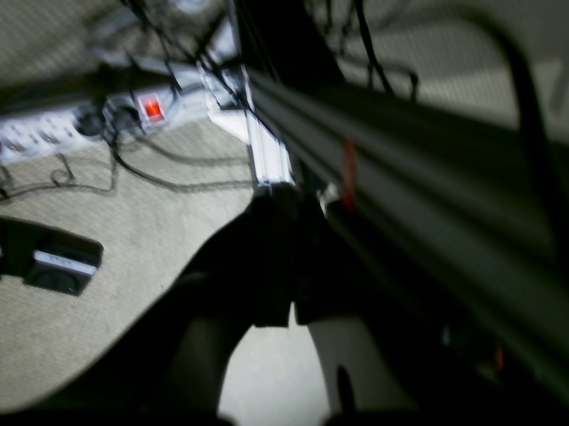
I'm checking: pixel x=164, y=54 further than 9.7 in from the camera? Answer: Yes
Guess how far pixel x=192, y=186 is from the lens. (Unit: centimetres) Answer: 56 cm
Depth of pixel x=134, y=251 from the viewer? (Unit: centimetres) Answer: 59 cm
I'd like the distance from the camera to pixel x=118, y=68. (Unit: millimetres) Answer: 443 mm
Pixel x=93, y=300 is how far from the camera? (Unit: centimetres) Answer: 61 cm
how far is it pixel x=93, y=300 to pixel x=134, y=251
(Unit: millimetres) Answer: 138 mm
